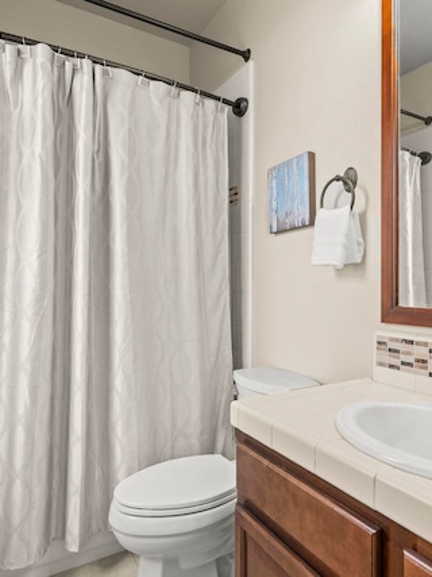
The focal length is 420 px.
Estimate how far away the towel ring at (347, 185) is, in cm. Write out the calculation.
Opposite edges: (351, 167), (352, 209)
Actual size ≈ 14.7 cm
Apparent size = sqrt((352 - 351)^2 + (209 - 167)^2) = 42 px
Depth = focal length * actual size / apparent size = 420 * 14.7 / 42 = 147.0 cm
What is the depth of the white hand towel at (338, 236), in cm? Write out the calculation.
Opposite edges: (338, 207), (338, 268)
Actual size ≈ 20.1 cm
Apparent size = 268 - 207 = 61 px
Depth = focal length * actual size / apparent size = 420 * 20.1 / 61 = 138.4 cm
